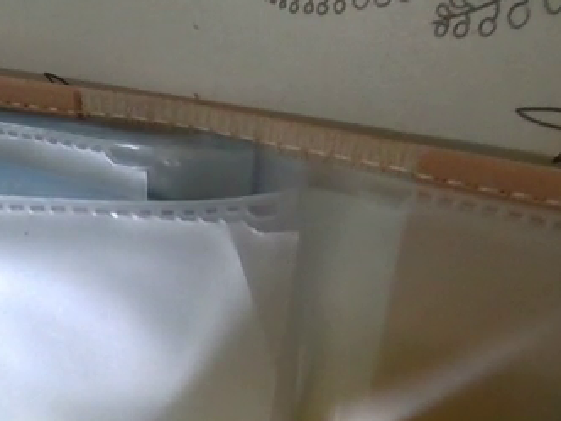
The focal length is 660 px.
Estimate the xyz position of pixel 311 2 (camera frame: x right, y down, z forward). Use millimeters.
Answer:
(3, -22, 74)

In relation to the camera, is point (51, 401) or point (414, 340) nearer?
point (414, 340)

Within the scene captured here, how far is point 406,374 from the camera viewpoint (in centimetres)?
8.1

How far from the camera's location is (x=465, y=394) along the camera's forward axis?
0.079m

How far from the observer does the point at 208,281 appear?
0.274 feet

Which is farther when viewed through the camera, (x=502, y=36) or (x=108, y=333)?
(x=108, y=333)

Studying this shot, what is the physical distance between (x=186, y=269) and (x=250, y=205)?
1.2cm

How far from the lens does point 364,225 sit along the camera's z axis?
7.8 cm

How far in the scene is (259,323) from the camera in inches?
3.34

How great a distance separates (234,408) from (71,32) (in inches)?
2.18

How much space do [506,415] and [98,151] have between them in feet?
0.195

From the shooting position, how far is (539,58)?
0.224ft

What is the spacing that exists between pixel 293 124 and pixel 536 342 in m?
0.036

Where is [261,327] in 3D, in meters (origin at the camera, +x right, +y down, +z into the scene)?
(-0.003, 0.015, 0.085)

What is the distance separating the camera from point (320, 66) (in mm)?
76

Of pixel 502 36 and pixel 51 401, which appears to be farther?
pixel 51 401

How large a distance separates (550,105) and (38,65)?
64 millimetres

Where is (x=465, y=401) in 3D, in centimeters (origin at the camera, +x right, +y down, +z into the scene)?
(2.2, 2.3, 8.0)

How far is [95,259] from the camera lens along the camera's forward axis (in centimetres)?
8.7

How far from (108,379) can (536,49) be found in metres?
0.069

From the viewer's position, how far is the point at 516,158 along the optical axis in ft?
0.234
